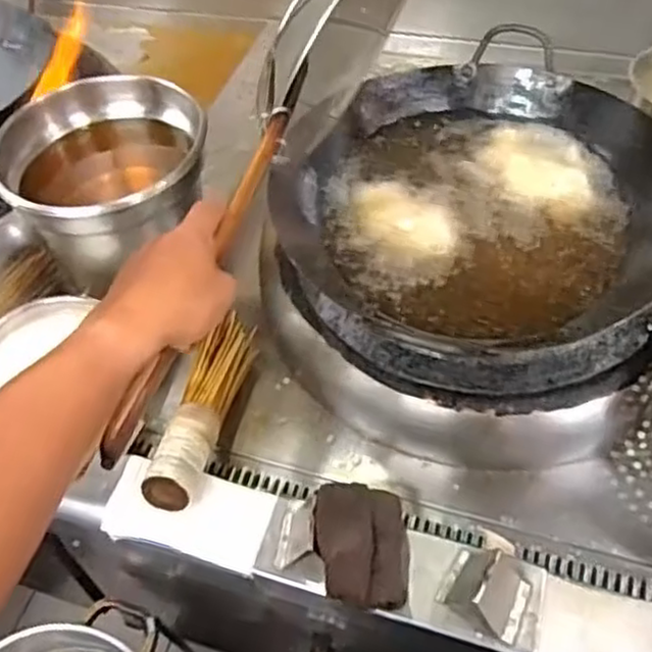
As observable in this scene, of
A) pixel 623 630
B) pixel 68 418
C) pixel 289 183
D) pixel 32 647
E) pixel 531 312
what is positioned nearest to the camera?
pixel 68 418

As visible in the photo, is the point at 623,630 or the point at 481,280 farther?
the point at 481,280

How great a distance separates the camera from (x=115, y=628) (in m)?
1.08

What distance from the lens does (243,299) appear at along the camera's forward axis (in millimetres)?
924

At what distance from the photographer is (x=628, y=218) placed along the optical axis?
0.79 m

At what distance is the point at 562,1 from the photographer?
130.2cm

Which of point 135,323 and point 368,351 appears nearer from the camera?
point 135,323

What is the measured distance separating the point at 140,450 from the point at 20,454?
45.0cm

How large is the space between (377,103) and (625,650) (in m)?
0.63

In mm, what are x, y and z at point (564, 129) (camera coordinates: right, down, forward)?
(289, -240, 867)

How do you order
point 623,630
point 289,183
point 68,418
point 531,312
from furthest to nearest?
point 289,183 → point 531,312 → point 623,630 → point 68,418

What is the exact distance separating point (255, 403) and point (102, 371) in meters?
0.46

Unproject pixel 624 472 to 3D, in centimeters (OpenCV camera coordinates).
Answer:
(31.0, 14.9, 77.9)

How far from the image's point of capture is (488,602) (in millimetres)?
649

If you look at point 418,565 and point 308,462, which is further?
point 308,462

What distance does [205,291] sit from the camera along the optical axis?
0.46 meters

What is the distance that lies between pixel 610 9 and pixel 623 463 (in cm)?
92.0

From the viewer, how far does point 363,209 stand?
804mm

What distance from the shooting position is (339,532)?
64.4 cm

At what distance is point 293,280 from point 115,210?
8.30 inches

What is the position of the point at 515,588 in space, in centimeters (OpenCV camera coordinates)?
(16.4, 22.4, 65.8)

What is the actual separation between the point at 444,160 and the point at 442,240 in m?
0.14

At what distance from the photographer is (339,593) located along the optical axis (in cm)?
61.8
